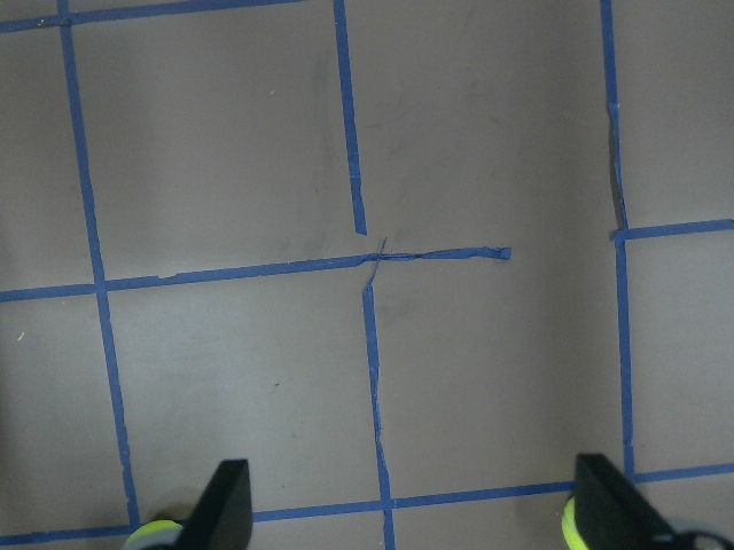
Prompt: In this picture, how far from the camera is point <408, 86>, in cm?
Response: Around 48.3cm.

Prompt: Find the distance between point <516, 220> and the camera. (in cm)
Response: Maybe 49.7cm.

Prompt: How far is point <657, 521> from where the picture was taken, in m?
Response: That's 0.111m.

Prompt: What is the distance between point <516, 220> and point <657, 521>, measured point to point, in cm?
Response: It's about 40.7cm.

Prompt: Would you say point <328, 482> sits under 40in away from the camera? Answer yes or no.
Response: yes

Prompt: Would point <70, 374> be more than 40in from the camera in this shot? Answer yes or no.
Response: no

